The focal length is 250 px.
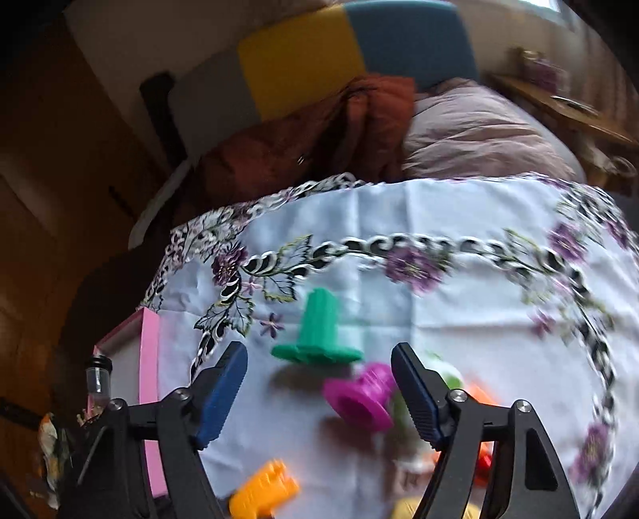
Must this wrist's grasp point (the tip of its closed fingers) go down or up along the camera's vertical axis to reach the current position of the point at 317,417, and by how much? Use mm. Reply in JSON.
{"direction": "down", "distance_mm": 76}

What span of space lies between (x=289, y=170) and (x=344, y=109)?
0.615 feet

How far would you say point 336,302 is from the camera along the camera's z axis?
21.0 cm

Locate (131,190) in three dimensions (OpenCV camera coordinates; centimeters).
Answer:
(-99.4, -47.5, 96.7)

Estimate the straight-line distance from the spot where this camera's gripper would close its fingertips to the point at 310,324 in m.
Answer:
0.062

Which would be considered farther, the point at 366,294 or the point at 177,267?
the point at 177,267

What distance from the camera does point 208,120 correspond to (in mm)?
706

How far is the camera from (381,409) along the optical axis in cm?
13.1

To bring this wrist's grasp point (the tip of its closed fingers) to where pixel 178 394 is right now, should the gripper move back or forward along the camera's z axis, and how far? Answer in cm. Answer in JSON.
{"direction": "back", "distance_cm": 6.2}

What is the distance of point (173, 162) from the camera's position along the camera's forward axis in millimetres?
910

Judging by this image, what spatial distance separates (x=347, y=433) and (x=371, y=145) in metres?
0.477

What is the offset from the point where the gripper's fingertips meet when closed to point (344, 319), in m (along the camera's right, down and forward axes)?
(0.023, 0.000, 0.091)

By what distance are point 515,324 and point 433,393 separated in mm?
162

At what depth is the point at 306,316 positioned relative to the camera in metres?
0.198

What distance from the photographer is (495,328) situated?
16.9 cm

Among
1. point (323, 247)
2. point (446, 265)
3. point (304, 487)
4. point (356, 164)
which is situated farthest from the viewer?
point (356, 164)

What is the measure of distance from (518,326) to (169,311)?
414 millimetres

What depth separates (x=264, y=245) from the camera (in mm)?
305

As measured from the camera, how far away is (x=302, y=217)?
1.034 ft

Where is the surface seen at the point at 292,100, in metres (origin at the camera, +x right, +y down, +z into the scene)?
(-0.082, -0.570, 0.627)

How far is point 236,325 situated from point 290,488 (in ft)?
0.560

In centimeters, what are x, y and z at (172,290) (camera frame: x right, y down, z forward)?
(-22.0, 1.6, 32.5)

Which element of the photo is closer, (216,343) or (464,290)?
(464,290)

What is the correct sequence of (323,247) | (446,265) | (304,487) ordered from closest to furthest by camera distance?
(304,487) → (446,265) → (323,247)

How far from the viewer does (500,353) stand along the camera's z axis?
0.515 feet

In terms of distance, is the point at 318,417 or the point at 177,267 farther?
the point at 177,267

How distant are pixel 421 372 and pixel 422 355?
0.108 metres
